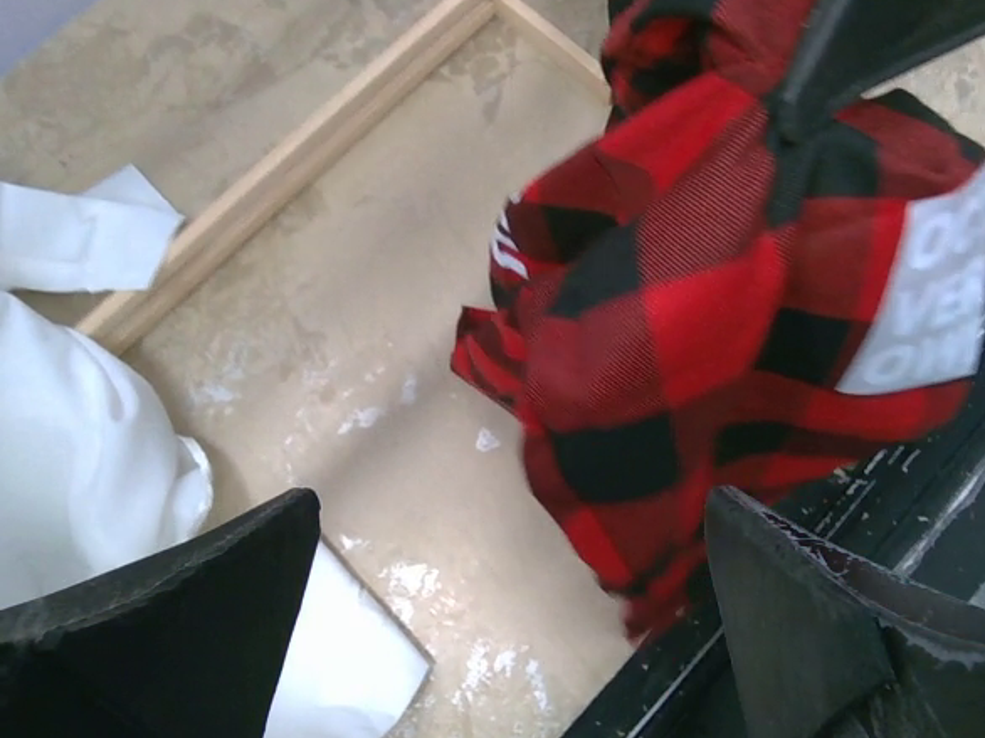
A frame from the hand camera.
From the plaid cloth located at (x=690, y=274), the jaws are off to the left as seen in the photo.
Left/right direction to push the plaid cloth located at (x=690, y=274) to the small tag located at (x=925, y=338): right.
